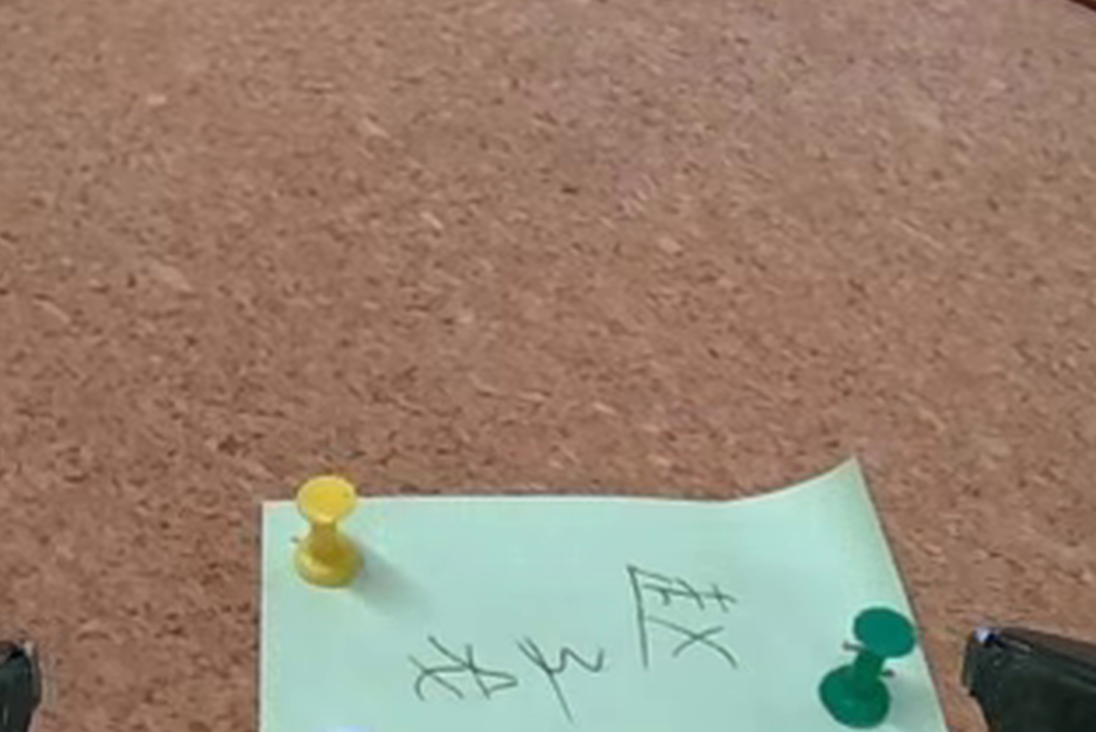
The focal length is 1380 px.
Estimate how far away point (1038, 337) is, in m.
0.200
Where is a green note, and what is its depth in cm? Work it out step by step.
Location: (611, 705)
Endpoints: (259, 704), (923, 657)
Span in the image = sqrt((923 - 259)**2 + (704 - 657)**2) = 666 px
Physical span ~ 7.7 cm
Depth = focal length * physical span / span in the image = 1380 * 7.7 / 666 = 16.0 cm
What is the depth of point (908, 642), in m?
0.148
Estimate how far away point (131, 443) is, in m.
0.176
